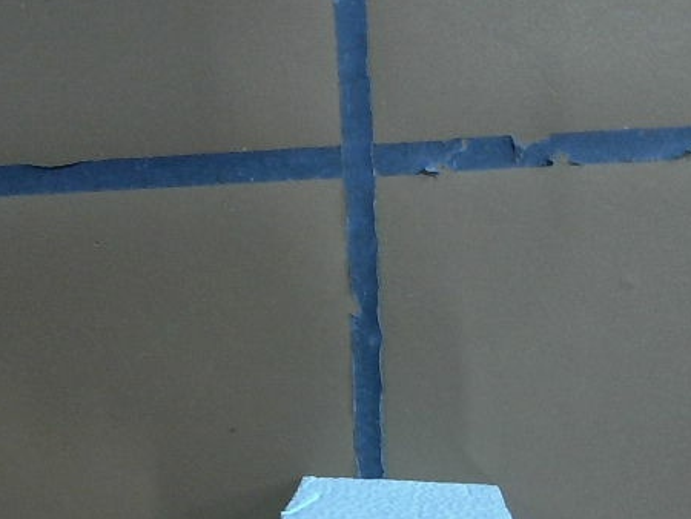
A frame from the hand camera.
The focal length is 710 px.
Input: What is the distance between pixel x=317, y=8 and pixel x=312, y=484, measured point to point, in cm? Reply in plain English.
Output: Pixel x=317, y=8 and pixel x=312, y=484 sit about 14.5 centimetres from each other.
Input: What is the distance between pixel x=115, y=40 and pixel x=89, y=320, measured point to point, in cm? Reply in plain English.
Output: Pixel x=115, y=40 and pixel x=89, y=320 sit about 8.8 centimetres from each other.
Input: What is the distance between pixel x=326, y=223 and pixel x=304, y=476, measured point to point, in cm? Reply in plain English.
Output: Pixel x=326, y=223 and pixel x=304, y=476 sit about 7.9 centimetres from each other.
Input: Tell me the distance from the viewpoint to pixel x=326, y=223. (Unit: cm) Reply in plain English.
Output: The distance between the lens and pixel x=326, y=223 is 22.2 centimetres.
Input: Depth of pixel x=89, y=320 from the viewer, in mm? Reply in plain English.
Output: Along the camera's viewing axis, pixel x=89, y=320 is 227 millimetres out.
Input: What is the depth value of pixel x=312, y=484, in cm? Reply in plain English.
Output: Along the camera's viewing axis, pixel x=312, y=484 is 21.1 centimetres out.
